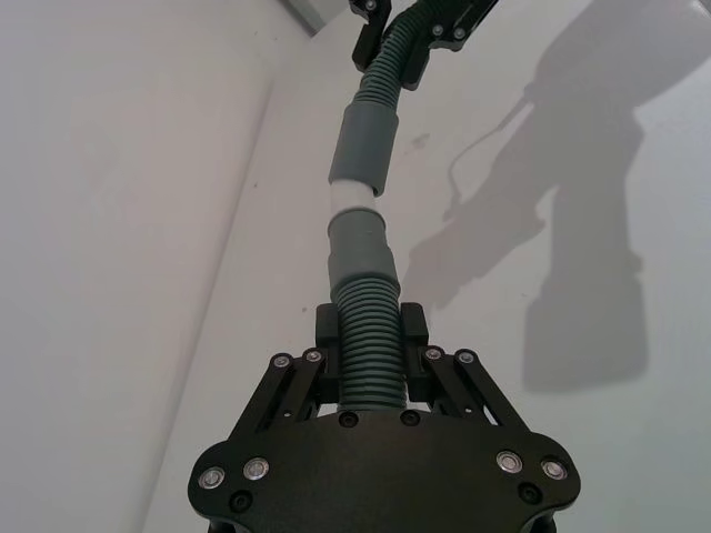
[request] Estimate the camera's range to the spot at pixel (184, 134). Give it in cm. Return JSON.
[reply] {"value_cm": 63.9}
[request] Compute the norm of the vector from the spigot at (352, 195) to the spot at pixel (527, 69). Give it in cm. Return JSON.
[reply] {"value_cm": 29.9}
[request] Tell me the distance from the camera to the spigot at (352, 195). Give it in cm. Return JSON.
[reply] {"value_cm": 18.2}
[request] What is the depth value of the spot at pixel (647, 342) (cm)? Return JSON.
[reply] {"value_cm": 20.8}
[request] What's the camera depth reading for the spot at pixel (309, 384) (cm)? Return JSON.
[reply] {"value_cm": 13.4}
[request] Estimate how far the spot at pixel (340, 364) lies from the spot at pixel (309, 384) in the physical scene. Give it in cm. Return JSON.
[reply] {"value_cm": 1.6}
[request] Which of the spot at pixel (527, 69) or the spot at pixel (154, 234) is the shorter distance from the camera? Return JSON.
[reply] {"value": "spot at pixel (527, 69)"}
